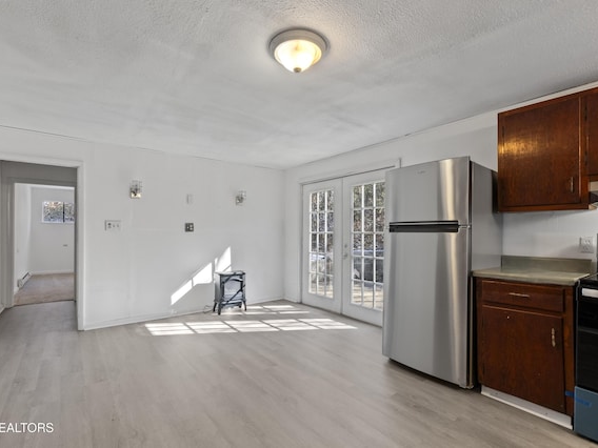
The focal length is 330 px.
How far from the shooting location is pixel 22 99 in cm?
268

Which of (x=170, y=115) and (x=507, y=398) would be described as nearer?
(x=507, y=398)

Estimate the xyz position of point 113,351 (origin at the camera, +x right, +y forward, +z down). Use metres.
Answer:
(-1.81, 3.18, 1.25)

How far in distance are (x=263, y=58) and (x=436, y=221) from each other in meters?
1.76

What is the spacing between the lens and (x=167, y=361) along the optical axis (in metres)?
2.97

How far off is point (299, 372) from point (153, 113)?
2646mm

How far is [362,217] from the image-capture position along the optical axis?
431cm

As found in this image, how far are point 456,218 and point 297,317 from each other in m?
2.71

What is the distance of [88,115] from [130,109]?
471 mm

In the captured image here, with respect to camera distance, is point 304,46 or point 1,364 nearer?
point 304,46

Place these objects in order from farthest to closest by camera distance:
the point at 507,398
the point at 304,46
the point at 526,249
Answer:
the point at 526,249, the point at 507,398, the point at 304,46

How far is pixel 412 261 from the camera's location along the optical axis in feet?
9.06

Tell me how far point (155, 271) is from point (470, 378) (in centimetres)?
376

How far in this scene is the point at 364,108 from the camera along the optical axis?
9.43 ft

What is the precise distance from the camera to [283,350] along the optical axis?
3.25 metres

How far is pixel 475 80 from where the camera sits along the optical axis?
2.35m

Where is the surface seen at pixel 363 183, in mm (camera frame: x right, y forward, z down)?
(848, 4291, -532)

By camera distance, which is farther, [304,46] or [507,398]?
[507,398]

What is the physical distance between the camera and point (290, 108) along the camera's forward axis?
2.87m

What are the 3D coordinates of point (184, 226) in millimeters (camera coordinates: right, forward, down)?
(-1614, 4602, 37)

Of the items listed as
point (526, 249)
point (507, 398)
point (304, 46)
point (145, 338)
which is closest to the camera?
point (304, 46)

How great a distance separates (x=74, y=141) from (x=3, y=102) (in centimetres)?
105

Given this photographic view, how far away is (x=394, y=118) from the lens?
3.11m
